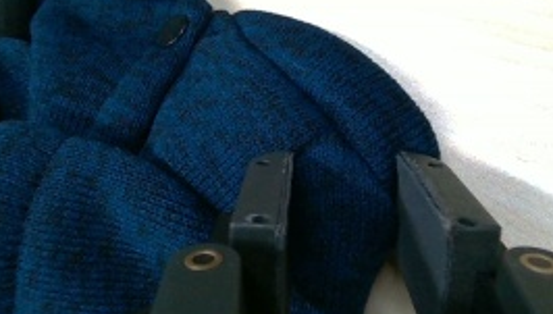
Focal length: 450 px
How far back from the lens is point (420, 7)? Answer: The camera is separated from point (420, 7) by 0.131 m.
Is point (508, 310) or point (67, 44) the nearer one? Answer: Out of point (508, 310) and point (67, 44), closest to the camera is point (508, 310).
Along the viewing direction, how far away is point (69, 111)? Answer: Judging by eye, point (69, 111) is 0.126 m from the camera.
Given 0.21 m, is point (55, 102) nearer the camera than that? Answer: Yes.
